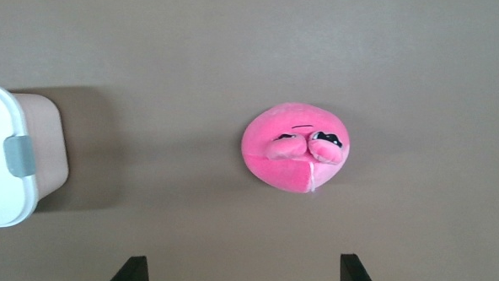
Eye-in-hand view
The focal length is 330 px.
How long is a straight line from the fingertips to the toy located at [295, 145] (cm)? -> 30.2
